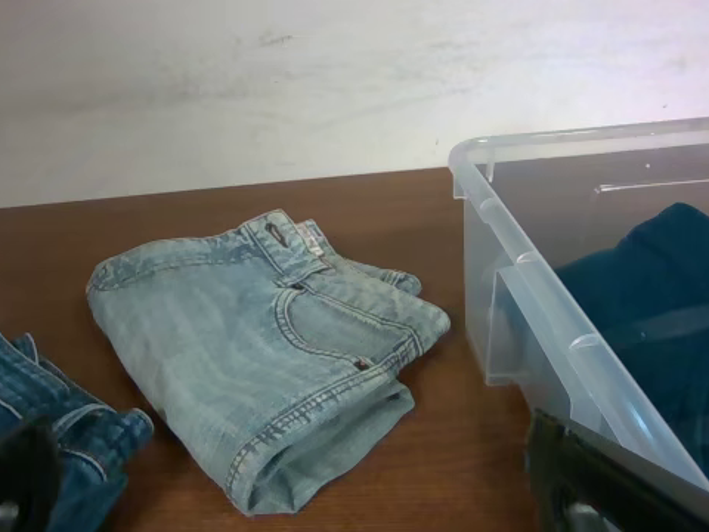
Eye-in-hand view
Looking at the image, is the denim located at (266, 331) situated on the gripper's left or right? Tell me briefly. It's left for the denim located at (266, 331).
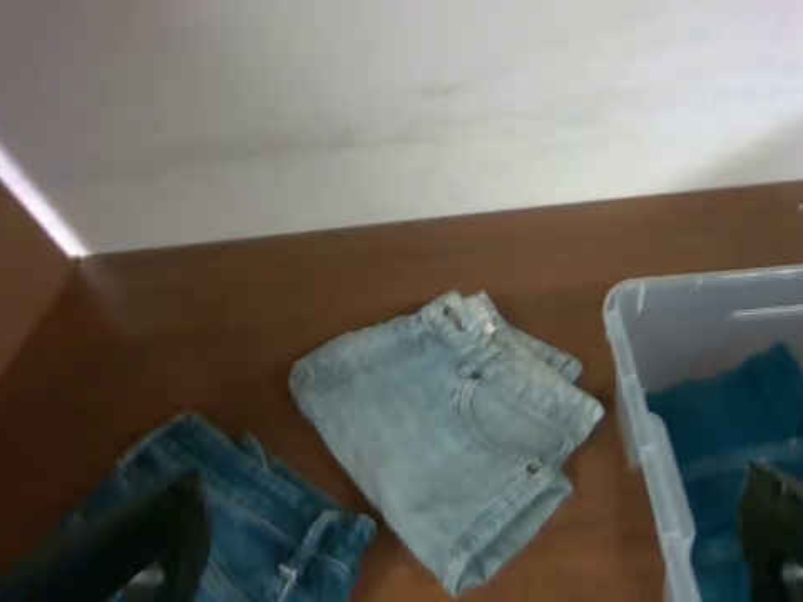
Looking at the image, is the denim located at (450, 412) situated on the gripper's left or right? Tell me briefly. It's left for the denim located at (450, 412).
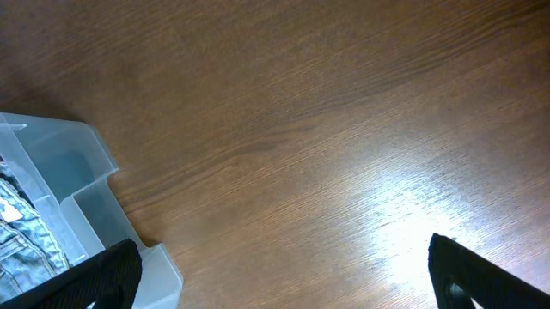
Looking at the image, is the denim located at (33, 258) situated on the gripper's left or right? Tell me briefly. It's left for the denim located at (33, 258).
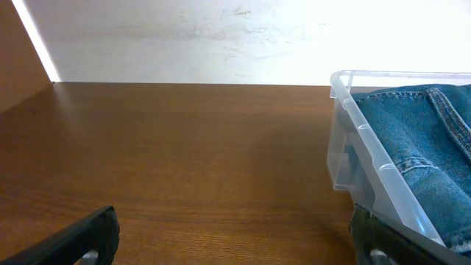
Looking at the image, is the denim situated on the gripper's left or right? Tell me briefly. It's right for the denim.
